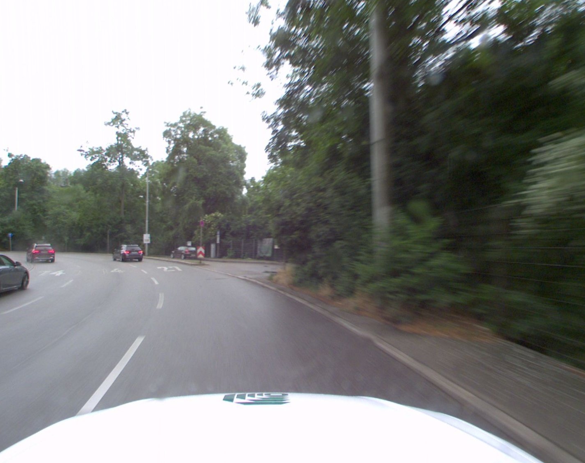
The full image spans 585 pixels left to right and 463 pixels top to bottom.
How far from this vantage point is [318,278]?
39.6ft

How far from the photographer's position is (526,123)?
9.04 meters

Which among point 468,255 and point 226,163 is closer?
point 468,255

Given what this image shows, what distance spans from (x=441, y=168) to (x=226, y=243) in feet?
117

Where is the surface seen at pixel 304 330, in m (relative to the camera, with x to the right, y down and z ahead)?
(0.16, 1.71, 7.04)

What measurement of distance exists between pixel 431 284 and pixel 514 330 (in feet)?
4.46

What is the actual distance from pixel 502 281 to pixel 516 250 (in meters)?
1.47

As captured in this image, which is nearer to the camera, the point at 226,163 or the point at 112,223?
the point at 226,163

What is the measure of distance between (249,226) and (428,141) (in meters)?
33.7

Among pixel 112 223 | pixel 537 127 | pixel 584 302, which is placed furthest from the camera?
pixel 112 223

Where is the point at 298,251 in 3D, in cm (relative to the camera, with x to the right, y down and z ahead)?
(10, 66, 1337)

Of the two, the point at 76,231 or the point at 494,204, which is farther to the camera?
the point at 76,231

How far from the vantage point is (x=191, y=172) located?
47828 mm

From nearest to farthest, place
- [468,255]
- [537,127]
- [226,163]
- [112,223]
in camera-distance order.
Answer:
1. [537,127]
2. [468,255]
3. [226,163]
4. [112,223]

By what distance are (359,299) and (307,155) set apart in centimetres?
1137

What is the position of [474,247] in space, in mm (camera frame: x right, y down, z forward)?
(3423, 305, 8098)

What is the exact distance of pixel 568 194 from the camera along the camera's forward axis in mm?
4896

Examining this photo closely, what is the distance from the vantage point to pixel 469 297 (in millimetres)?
7043

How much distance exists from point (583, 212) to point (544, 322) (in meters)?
1.73

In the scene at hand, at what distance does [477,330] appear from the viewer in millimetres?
6284

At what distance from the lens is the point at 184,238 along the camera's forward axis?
160 ft

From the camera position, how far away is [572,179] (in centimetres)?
454

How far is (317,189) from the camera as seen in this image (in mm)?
12414
